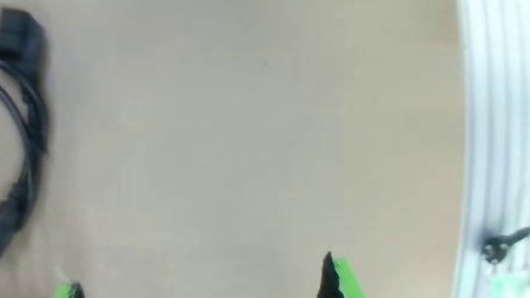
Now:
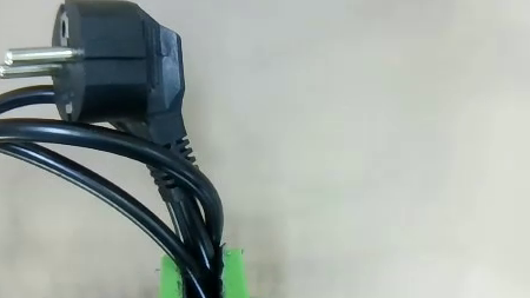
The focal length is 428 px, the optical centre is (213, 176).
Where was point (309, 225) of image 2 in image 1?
[105, 215]
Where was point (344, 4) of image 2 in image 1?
[137, 18]
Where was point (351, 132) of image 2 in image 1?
[140, 129]
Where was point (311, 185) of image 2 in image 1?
[106, 176]
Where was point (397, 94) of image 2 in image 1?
[183, 96]
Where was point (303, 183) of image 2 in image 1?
[98, 173]
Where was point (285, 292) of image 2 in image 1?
[89, 283]
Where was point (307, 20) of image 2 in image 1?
[106, 32]
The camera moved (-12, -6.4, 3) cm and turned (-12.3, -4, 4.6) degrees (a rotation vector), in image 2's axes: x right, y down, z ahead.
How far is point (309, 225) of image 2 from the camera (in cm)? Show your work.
Same point in image 1: (105, 215)
Lens distortion: small
Corrected for the turn = (105, 215) rotated by (12.3, 4, -4.6) degrees = (136, 130)
Shift in x = 136 - 309 = -173 px
Pixels from centre = 136 - 213 = -77 px
Depth = (focal length · move right - pixels from centre · move ahead) / shift = (428 · (-12) - (-77) · 3) / (-173) = (-5136 - (-231)) / (-173) = -4905 / (-173) = 28.4 cm
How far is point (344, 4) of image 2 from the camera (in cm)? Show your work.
Same point in image 1: (137, 18)
Lens distortion: too large to triangulate
Depth by eye ≈ 22.4 cm
